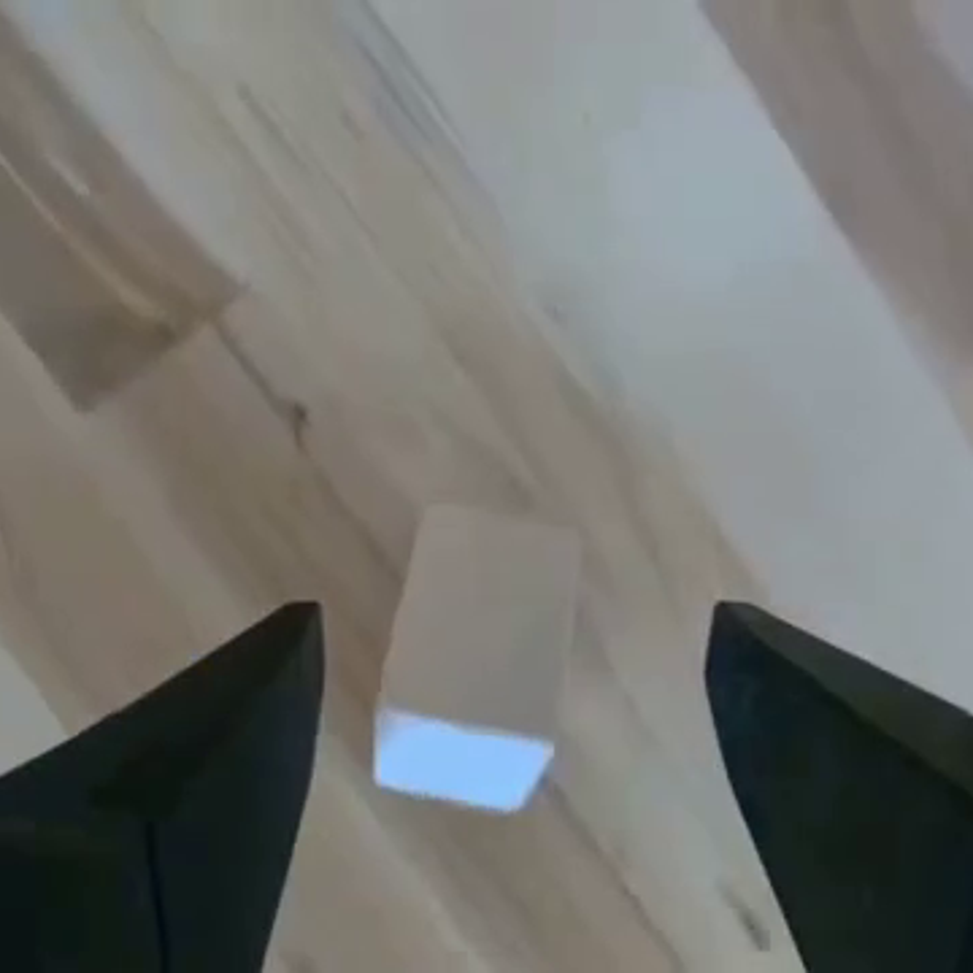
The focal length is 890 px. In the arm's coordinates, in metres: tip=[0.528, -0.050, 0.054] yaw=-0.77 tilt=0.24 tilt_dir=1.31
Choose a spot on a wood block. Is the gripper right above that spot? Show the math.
Wood block: pixel (493, 571)
Spot straight below the gripper: (529, 578)
Offset right in the image: about -0.005 m
Offset up in the image: about 0.001 m
Image right, in the arm's axes = (cos(yaw), sin(yaw)) = (cos(-0.77), sin(-0.77)) = (0.718, -0.696)
Image up, in the arm's axes = (-sin(yaw), cos(yaw)) = (0.696, 0.718)
Move = offset right * image right + offset up * image up = -0.005 * (0.718, -0.696) + 0.001 * (0.696, 0.718) = (-0.003, 0.004) m
New position = tip + move = (0.528, -0.050) + (-0.003, 0.004) = (0.525, -0.046) m
Distance to move = sqrt((-0.003)^2 + 0.004^2) = 0.005 m
Lined up (within 0.02 m)? 0.005 < 0.02, so yes
